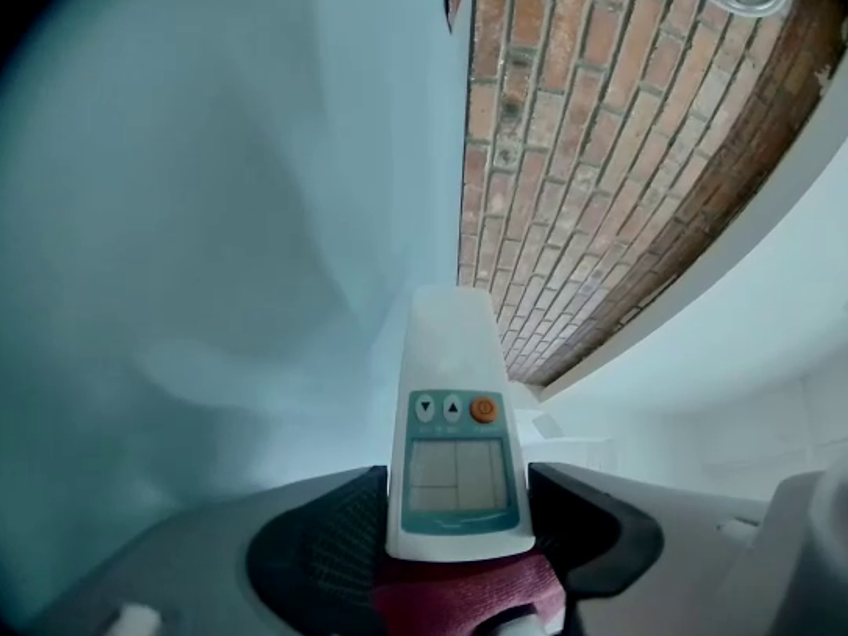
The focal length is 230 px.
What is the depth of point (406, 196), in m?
0.178
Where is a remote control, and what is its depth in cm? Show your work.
Location: (455, 427)
Opposite edges: (395, 425), (516, 425)
Span in the image = 516 − 395 = 121 px
Actual span ≈ 5.0 cm
Depth = focal length × actual span / span in the image = 230 × 5.0 / 121 = 9.5 cm
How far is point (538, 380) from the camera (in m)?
1.505
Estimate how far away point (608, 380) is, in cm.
103.1
